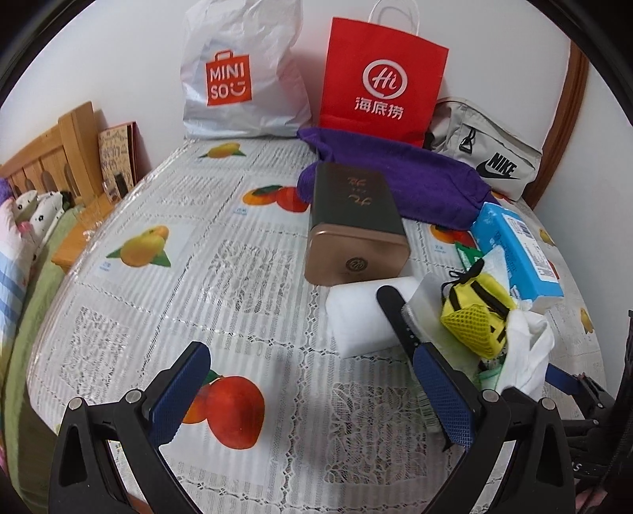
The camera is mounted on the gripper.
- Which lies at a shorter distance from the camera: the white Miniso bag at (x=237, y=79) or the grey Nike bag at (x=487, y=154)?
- the white Miniso bag
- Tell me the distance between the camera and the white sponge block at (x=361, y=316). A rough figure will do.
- 0.17 metres
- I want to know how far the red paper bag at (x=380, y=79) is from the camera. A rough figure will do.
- 0.33 metres
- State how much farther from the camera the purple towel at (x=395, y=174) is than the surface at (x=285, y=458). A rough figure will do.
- 0.25 metres
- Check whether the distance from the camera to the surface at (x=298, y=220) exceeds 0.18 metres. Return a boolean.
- true
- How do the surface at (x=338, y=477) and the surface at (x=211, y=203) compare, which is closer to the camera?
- the surface at (x=338, y=477)
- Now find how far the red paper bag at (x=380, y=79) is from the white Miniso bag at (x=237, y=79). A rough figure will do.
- 0.26 metres
